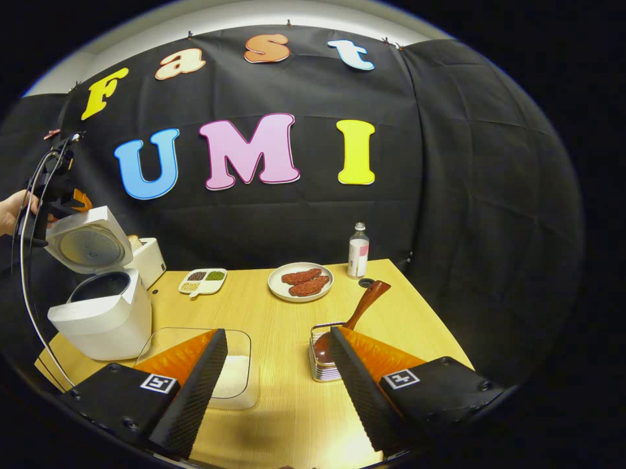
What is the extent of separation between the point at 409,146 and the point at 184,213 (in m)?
1.020

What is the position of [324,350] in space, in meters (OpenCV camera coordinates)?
(0.027, 0.212, 0.292)

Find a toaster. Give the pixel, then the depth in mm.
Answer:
(149, 258), 569 mm

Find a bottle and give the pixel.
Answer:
(358, 241)

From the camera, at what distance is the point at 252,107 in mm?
623

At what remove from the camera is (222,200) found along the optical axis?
71.8 cm

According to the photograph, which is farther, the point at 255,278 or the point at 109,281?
the point at 255,278

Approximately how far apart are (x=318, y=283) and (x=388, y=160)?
0.639 metres

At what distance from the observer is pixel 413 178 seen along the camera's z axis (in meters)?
0.855

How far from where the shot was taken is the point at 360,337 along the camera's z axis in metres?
0.119

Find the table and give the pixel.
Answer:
(274, 312)

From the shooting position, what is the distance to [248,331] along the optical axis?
16.51 inches

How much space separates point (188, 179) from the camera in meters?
0.659

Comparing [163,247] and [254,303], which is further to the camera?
[163,247]

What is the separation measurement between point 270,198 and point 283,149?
8.66 inches

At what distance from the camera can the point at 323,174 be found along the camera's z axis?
0.767 metres

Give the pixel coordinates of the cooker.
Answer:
(102,316)

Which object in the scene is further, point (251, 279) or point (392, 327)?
point (251, 279)

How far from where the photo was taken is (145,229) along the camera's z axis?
26.32 inches

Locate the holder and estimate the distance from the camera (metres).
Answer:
(323, 366), 0.266 metres

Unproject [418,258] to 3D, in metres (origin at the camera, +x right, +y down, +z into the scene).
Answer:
(0.528, 0.125, 0.927)

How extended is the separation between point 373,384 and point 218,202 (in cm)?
78.4

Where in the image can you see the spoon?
[347,324]
